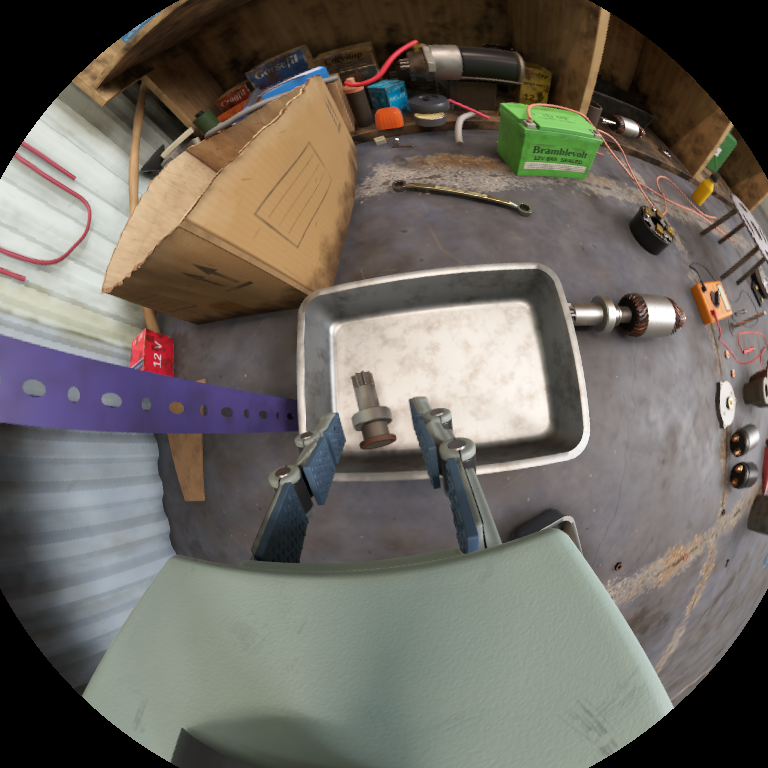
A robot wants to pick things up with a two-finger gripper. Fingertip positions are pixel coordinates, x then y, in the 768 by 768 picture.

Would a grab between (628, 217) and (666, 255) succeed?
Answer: Yes

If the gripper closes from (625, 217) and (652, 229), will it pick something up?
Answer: Yes

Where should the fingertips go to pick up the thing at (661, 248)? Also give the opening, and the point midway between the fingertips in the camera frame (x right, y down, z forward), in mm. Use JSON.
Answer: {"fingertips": [[630, 212], [662, 256]], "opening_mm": 86, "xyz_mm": [410, -235, 209]}

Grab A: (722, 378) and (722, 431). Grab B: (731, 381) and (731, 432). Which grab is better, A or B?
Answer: A

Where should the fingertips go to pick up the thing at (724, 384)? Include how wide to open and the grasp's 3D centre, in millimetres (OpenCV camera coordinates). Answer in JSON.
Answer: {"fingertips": [[722, 376], [725, 430]], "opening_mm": 90, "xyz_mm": [560, 32, 154]}

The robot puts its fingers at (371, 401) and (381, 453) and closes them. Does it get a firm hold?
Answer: Yes

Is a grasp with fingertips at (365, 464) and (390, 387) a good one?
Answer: No

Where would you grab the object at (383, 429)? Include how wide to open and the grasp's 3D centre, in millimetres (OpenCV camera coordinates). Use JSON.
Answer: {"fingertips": [[350, 434], [406, 418]], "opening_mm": 61, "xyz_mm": [-6, 43, 261]}

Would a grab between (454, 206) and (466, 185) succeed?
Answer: Yes

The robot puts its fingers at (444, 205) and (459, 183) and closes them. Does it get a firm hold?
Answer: Yes

